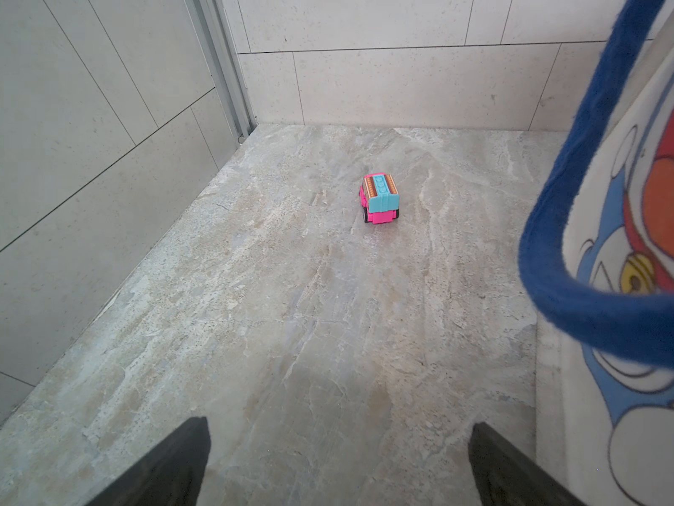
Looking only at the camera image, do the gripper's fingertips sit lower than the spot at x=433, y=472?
no
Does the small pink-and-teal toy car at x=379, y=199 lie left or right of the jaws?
right
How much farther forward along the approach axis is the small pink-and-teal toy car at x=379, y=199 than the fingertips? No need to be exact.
16 cm
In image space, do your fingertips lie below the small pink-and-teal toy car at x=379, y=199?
yes
